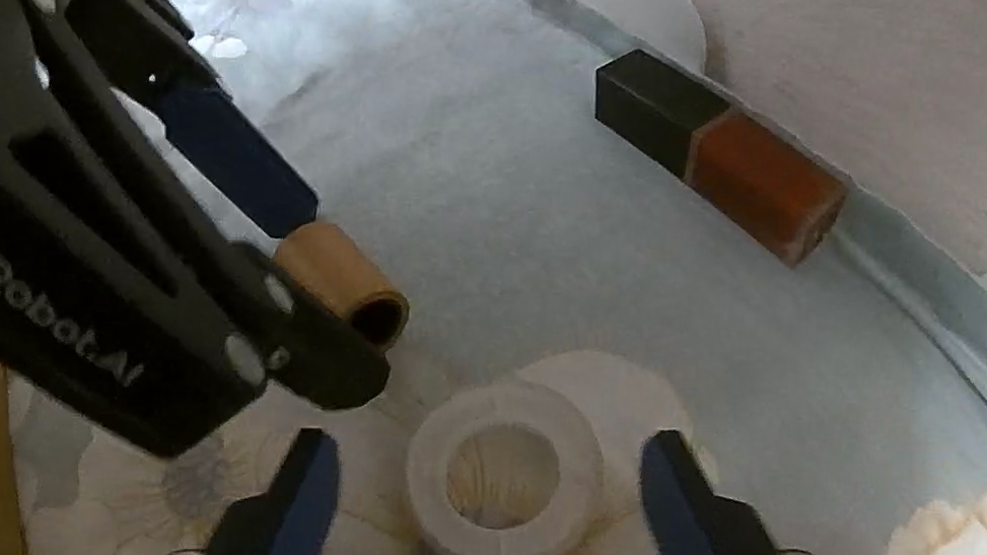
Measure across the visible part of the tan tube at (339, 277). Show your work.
Physical size ≈ 3.8 cm
Edges: (293, 231), (397, 335)
Size in the image = √((397 − 293)² + (335 − 231)²) = 147 px
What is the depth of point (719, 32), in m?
0.180
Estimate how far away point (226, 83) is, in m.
0.240
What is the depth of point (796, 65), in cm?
15.9
